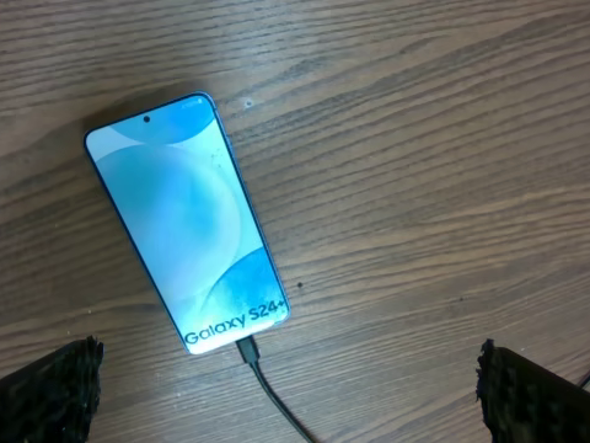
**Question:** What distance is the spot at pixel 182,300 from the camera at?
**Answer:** That's 255mm.

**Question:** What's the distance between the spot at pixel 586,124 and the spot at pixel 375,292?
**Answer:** approx 199mm

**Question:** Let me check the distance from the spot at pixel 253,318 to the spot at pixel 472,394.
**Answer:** The distance is about 219mm.

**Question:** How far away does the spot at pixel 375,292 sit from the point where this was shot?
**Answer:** I'd say 296mm.

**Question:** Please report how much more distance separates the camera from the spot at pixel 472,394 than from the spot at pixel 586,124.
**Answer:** Roughly 57mm farther from the camera.

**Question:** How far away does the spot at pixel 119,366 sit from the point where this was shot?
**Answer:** That's 270mm.

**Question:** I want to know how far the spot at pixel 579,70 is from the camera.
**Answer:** 278mm.

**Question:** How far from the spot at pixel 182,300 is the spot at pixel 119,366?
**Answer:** It's about 69mm.

